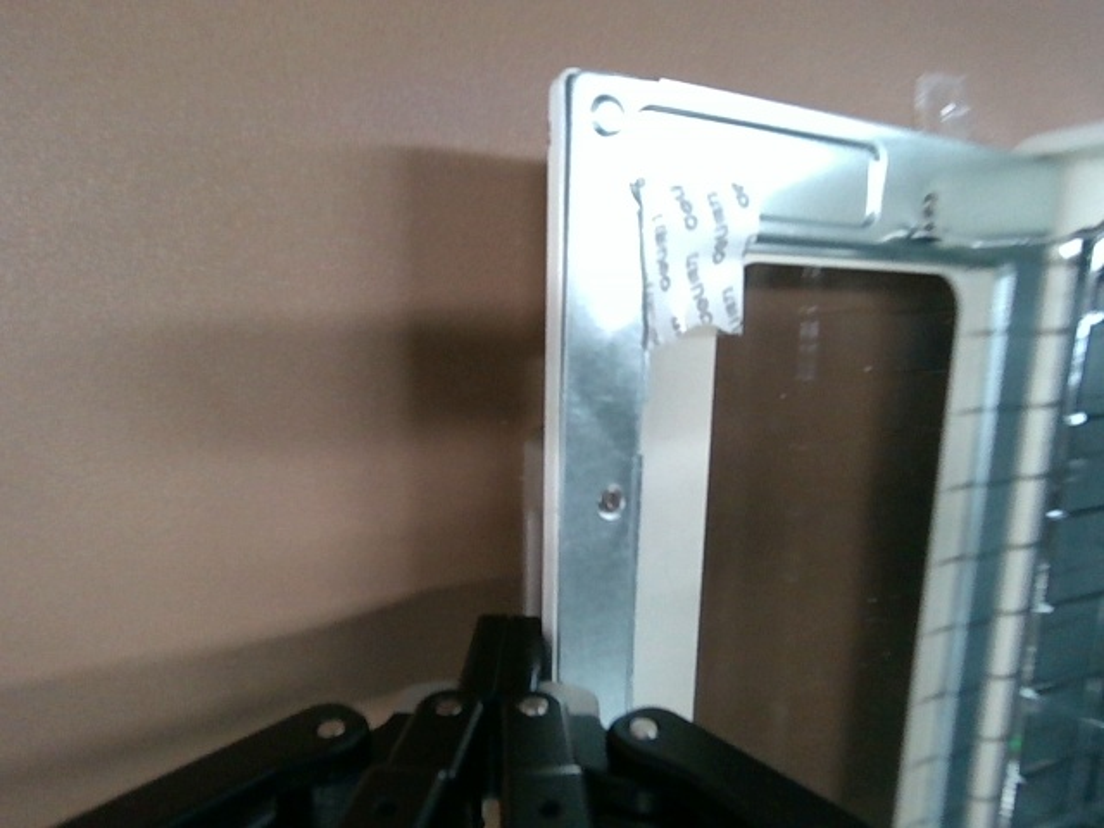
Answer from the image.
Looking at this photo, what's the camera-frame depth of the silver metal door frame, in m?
0.142 m
